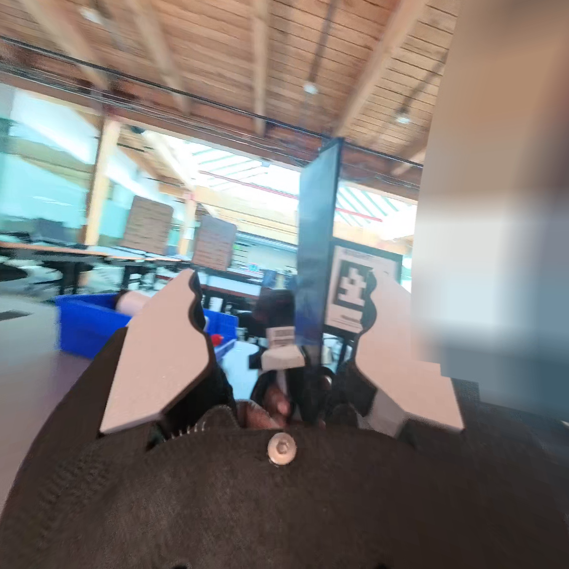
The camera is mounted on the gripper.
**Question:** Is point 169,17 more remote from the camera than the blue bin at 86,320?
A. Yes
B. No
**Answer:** A

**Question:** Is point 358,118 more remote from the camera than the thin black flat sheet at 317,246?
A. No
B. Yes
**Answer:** B

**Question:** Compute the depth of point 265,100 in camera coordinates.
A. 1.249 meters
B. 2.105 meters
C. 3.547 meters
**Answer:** C

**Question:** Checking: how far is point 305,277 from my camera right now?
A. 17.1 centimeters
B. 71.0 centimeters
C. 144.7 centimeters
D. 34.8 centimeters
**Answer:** A

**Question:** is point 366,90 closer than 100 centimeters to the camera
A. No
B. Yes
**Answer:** A

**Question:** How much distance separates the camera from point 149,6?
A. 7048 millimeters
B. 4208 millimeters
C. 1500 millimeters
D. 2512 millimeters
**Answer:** D

